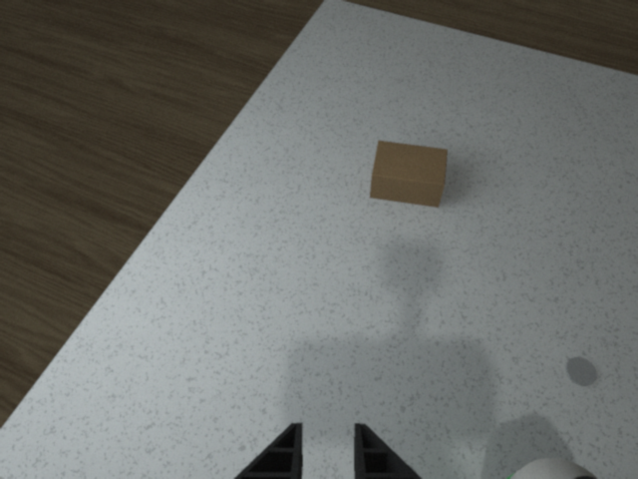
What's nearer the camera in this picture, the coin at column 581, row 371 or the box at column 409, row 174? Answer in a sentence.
The coin is closer to the camera.
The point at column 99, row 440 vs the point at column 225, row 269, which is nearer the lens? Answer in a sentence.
The point at column 99, row 440 is in front.
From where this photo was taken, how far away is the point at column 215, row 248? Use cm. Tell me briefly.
About 51 cm from the camera.
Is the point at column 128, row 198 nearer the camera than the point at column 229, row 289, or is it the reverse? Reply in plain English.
The point at column 229, row 289, by the look of it.
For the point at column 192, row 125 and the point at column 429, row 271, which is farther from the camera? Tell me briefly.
Farther: the point at column 192, row 125
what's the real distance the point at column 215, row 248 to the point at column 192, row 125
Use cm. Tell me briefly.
Best guess: 151 cm.
